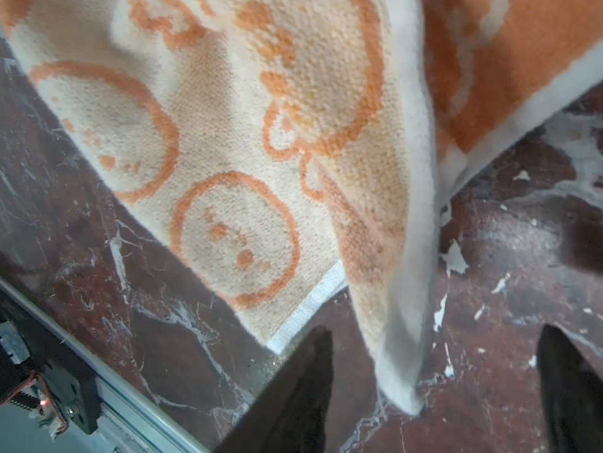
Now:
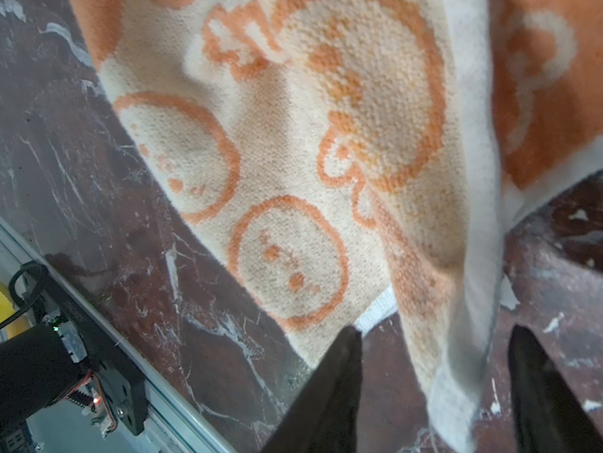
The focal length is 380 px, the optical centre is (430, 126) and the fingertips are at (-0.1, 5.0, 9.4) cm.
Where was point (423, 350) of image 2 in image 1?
[370, 315]
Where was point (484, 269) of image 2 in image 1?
[424, 228]
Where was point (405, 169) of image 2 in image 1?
[343, 132]
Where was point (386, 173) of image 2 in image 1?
[323, 135]
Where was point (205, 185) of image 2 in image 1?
[140, 162]
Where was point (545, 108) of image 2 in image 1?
[484, 68]
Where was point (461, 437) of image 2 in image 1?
[406, 395]
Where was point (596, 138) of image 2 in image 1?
[532, 95]
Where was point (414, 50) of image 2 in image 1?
[348, 6]
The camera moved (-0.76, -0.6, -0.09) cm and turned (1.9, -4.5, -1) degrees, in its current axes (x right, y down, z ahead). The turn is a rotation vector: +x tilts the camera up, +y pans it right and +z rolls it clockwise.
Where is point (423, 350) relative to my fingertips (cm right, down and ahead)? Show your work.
Same point in image 1: (370, 315)
Lens distortion: small
With the camera's turn undone = (370, 315) rotated by (-1.9, 4.5, 1) degrees = (396, 328)
Parallax in x = 396 − 423 = -27 px
Pixels from centre = 396 − 430 = -34 px
Depth = (focal length × move right − pixels from centre × move ahead) ÷ parallax = (380 × (-0.76) − (-34) × (-0.09)) ÷ (-27) = (-288.8 − 3.06) ÷ (-27) = -291.86 ÷ (-27) = 10.8 cm
Right of the camera ≈ -0.2 cm
Down from the camera ≈ 6.0 cm
Offset = (right, down, depth) − fingertips = (-0.2, 6.0, 10.8) − (-0.1, 5.0, 9.4) = (-0.1, 1.0, 1.4) cm
Is that point where the fingertips would close? maybe
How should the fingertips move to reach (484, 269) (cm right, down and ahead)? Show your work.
Same point in image 1: (424, 228)
Lens distortion: small
With the camera's turn undone = (424, 228) rotated by (-1.9, 4.5, 1) degrees = (452, 242)
Parallax in x = 452 − 484 = -32 px
Pixels from centre = 452 − 430 = 22 px
Depth = (focal length × move right − pixels from centre × move ahead) ÷ parallax = (380 × (-0.76) − 22 × (-0.09)) ÷ (-32) = (-288.8 − (-1.98)) ÷ (-32) = -286.82 ÷ (-32) = 9.0 cm
Right of the camera ≈ 1.3 cm
Down from the camera ≈ 3.2 cm
Offset = (right, down, depth) − fingertips = (1.3, 3.2, 9.0) − (-0.1, 5.0, 9.4) = (1.4, -1.8, -0.4) cm
Is that point where the fingertips would close? no
